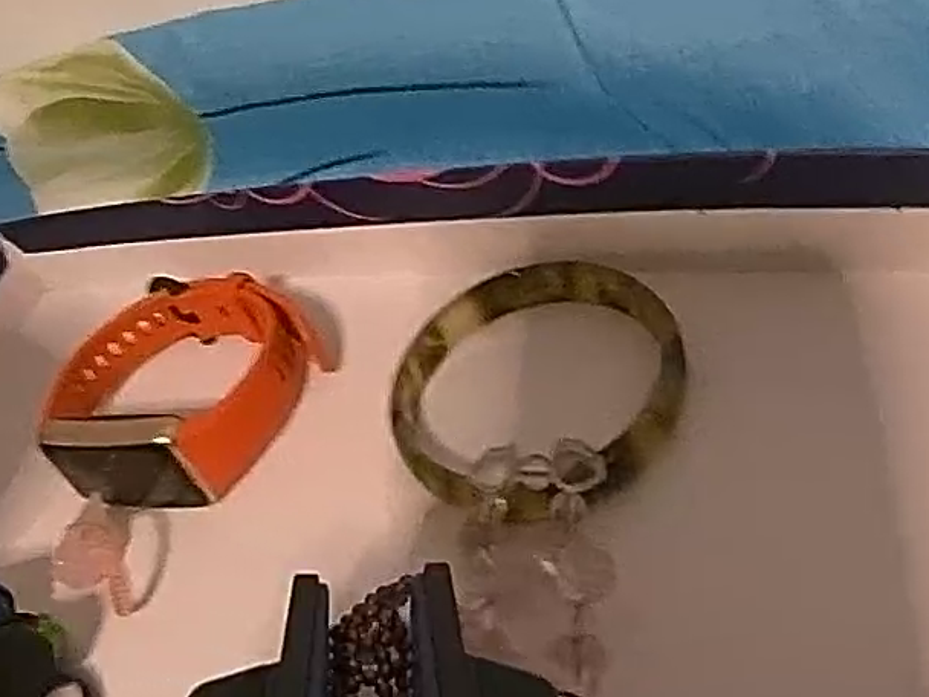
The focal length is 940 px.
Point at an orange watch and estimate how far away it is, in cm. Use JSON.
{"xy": [165, 456], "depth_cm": 19.3}
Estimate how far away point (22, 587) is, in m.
0.213
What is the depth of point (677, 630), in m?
0.144
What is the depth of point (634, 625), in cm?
14.7
